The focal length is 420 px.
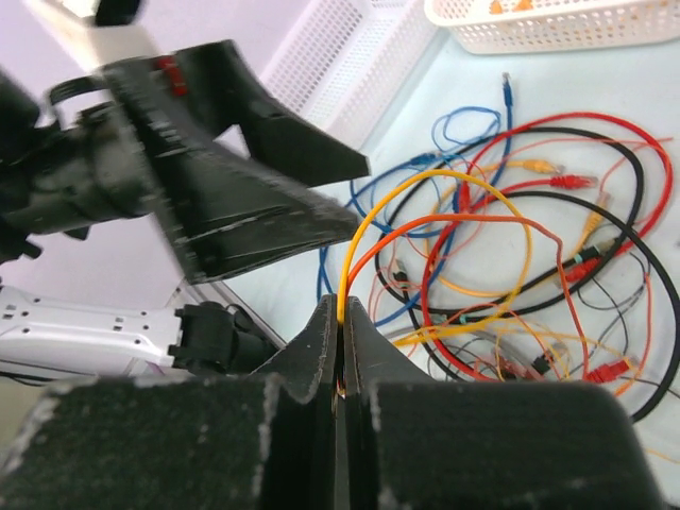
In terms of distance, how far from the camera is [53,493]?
0.03m

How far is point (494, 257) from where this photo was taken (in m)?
0.46

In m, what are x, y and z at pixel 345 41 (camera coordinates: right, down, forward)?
(0.002, -0.415, 0.795)

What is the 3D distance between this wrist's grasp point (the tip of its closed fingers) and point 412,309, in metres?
0.35

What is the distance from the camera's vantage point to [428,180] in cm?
56.0

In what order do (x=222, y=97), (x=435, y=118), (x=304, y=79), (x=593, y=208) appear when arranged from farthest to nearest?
(x=304, y=79), (x=435, y=118), (x=593, y=208), (x=222, y=97)

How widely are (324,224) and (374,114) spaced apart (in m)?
0.50

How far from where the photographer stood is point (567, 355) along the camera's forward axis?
381 mm

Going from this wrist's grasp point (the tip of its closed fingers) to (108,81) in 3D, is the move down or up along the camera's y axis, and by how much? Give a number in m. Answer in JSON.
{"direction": "up", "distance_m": 0.084}

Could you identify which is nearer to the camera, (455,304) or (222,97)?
(222,97)

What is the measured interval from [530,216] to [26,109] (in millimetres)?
443

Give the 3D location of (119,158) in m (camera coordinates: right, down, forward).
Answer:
(-0.116, -0.051, 0.212)

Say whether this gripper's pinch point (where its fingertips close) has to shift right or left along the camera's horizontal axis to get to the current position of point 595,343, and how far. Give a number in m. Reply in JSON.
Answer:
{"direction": "right", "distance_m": 0.228}

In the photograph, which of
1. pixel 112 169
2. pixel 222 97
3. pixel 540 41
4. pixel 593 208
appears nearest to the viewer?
pixel 112 169

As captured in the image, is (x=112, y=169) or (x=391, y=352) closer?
(x=391, y=352)

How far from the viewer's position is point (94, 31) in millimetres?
181

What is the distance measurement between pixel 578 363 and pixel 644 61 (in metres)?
0.34

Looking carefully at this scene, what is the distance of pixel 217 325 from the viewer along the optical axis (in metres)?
0.52

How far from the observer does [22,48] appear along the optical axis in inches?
22.01

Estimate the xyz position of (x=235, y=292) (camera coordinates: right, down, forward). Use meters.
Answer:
(-0.188, 0.061, 0.716)

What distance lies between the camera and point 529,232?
0.45 m

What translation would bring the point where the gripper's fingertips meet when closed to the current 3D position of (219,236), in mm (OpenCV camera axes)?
(-59, -27, 49)

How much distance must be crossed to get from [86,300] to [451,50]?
74.3cm

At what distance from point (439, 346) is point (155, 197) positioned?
33.2 cm

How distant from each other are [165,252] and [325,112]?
0.40 meters

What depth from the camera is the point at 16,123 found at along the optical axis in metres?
0.20
